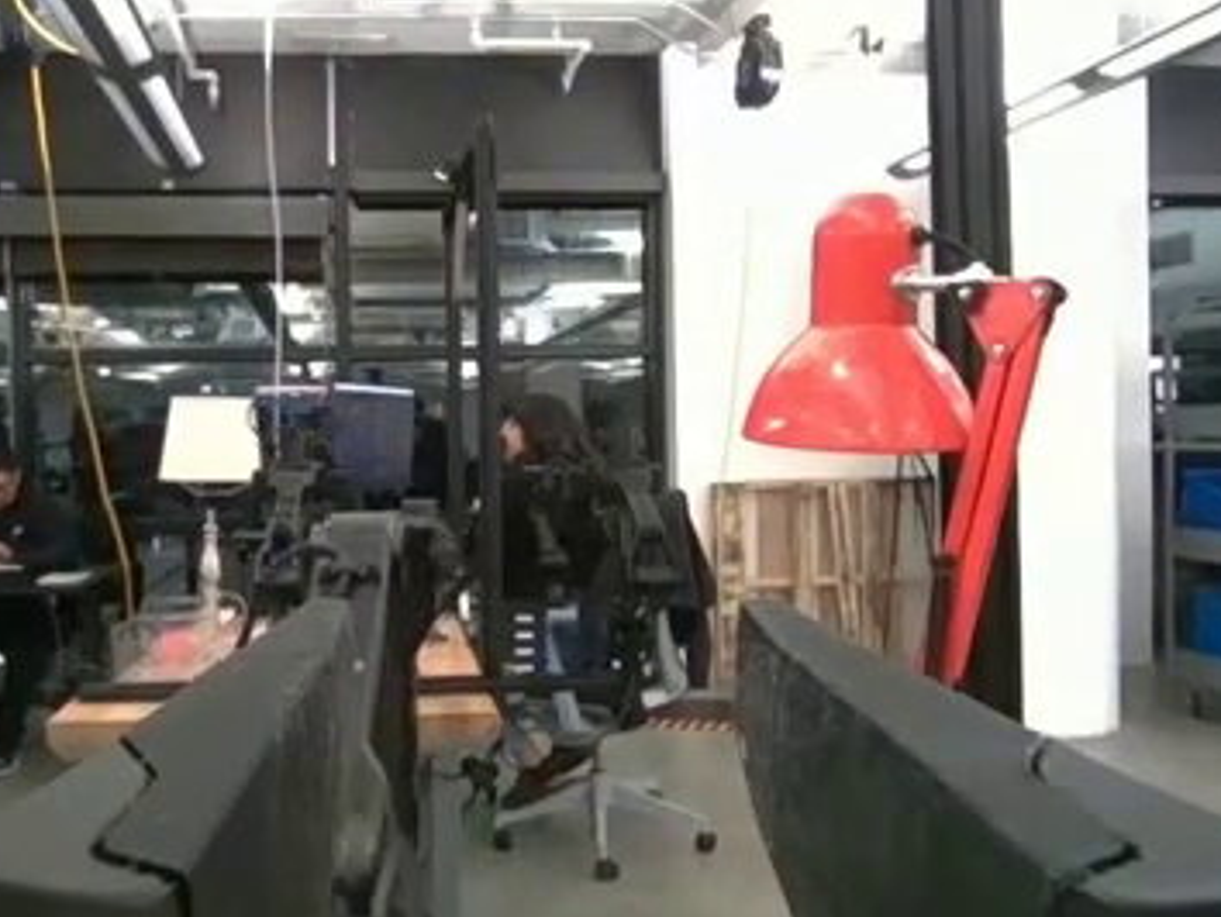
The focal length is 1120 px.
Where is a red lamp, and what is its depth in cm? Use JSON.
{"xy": [860, 394], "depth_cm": 57.6}
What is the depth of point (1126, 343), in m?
4.643
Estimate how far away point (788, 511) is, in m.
5.411
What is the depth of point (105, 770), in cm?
6.9
